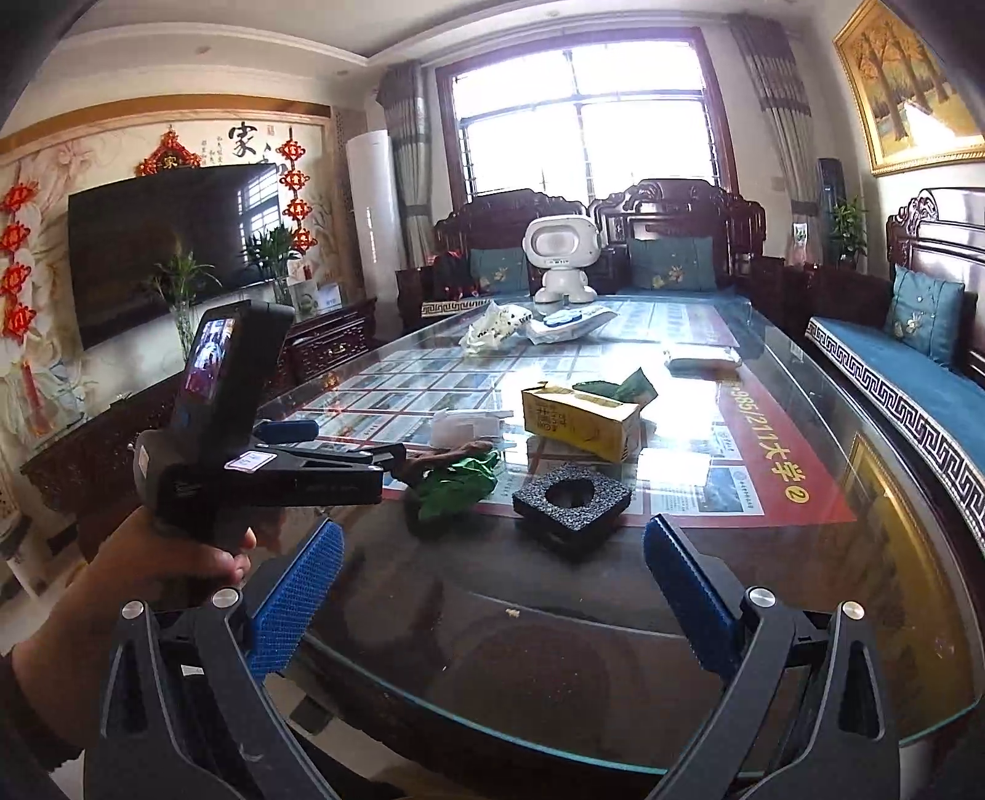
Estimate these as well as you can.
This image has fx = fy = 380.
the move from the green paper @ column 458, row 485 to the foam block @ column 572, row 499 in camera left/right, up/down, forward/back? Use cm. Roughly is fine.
9 right, 1 down and 0 back

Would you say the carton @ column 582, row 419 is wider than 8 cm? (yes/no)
No

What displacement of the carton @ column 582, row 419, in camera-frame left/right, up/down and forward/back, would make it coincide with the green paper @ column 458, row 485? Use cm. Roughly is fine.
11 left, 5 down and 6 back

